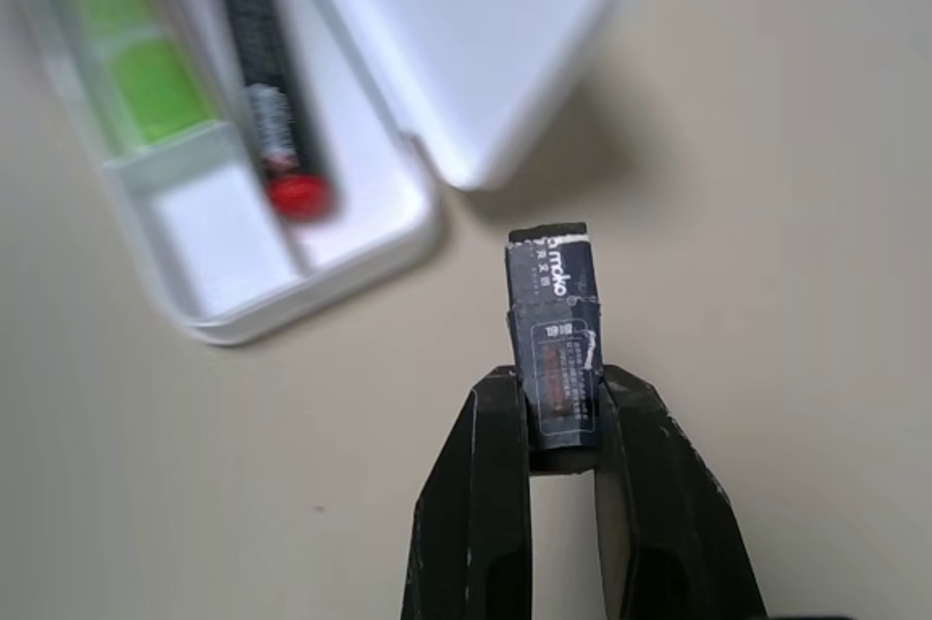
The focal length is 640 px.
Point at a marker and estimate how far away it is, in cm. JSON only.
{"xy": [299, 191], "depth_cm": 19.2}
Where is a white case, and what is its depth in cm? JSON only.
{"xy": [454, 57], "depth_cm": 18.5}
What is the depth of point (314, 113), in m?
0.208
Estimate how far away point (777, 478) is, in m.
0.193
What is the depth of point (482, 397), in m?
0.104
